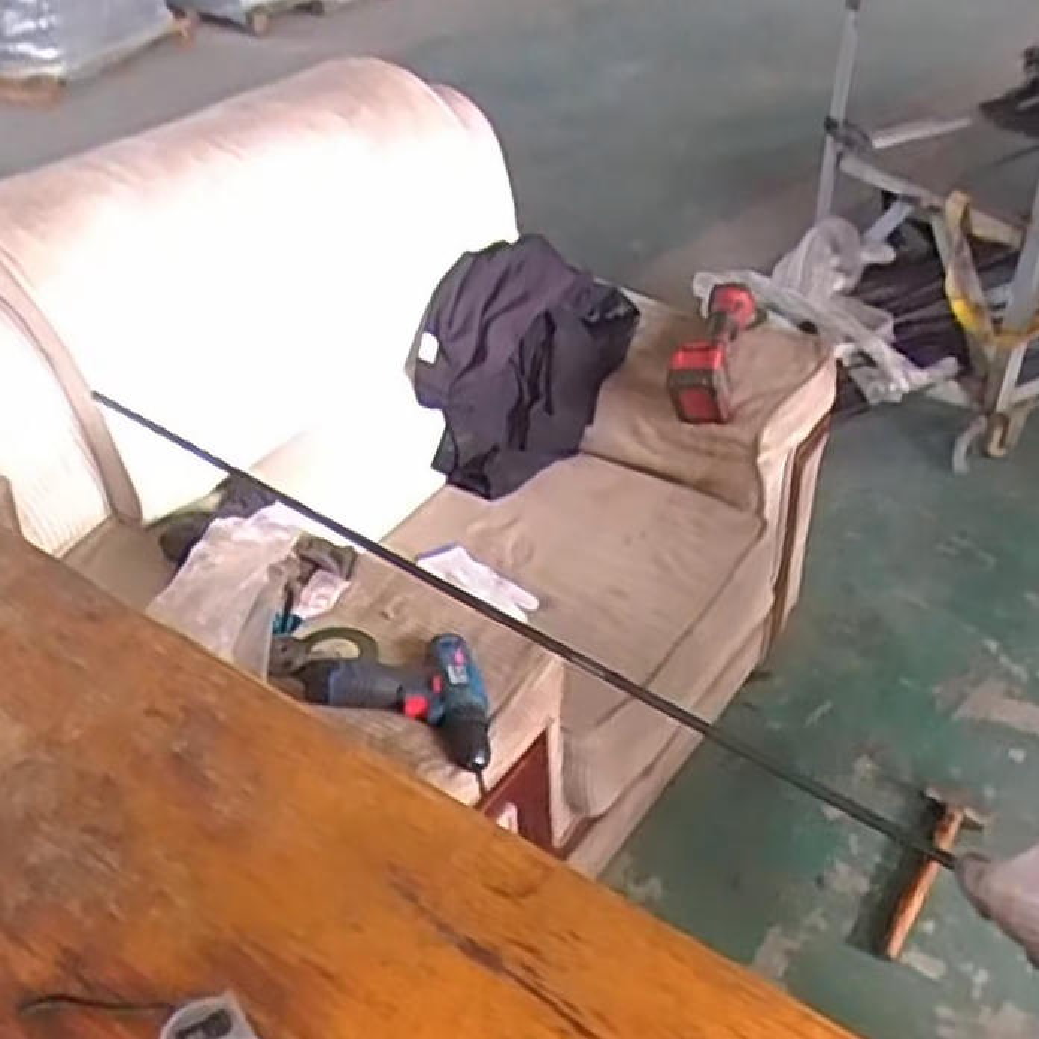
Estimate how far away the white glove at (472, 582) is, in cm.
162.3
